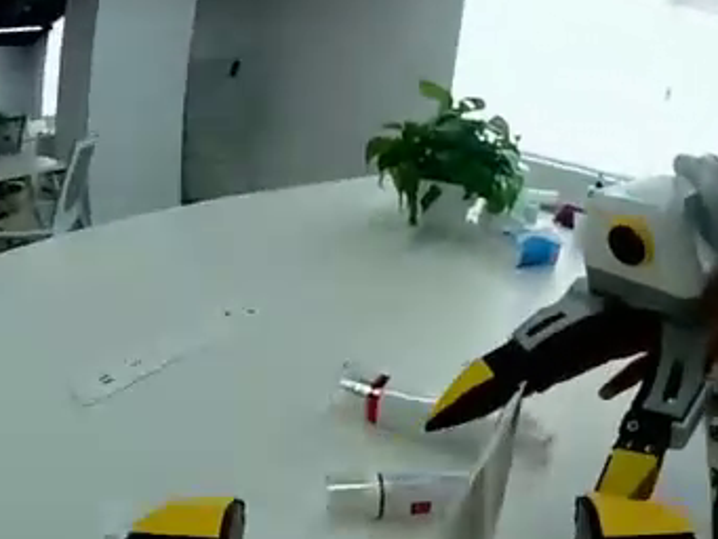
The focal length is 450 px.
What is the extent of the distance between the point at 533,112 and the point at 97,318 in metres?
2.367

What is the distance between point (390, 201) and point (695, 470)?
1.117 m

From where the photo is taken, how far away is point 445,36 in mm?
2379

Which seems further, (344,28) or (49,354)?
(344,28)

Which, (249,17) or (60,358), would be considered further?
(249,17)

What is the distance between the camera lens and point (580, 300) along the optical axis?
0.774 feet

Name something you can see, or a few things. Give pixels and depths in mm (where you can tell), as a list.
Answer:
- white table (3,426)
- red band (373,405)
- potted plant (449,156): 944 mm
- power strip (161,352): 480 mm

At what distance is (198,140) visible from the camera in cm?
364.7

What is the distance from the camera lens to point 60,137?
99.75 inches

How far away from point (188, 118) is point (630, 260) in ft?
13.445

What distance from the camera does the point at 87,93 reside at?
221.5 cm

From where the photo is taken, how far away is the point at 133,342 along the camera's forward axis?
491 mm

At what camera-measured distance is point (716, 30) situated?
1.511 meters

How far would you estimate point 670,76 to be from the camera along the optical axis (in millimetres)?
1754

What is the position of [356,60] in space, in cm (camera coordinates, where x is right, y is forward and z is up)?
(-4.3, 271.2, 137.9)

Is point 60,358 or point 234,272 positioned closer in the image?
point 60,358

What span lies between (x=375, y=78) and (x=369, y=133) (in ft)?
1.197

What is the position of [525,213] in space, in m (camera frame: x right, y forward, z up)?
(0.526, 1.346, 0.184)
